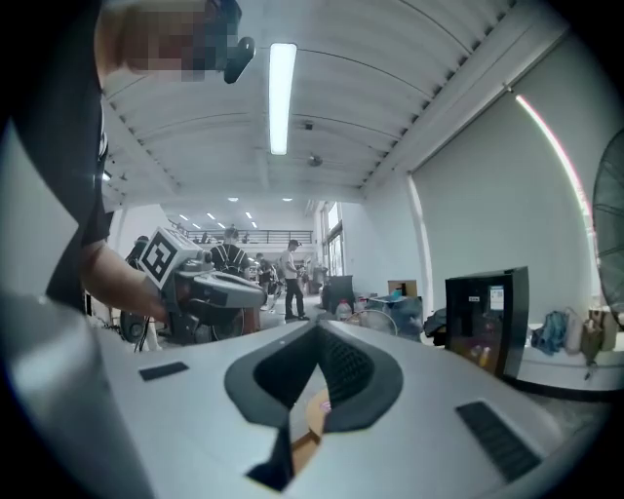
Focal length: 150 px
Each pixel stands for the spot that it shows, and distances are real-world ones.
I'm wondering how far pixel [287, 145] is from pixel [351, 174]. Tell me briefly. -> ~1.51m
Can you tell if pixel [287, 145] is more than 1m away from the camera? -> Yes
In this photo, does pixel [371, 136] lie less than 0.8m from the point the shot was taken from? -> No
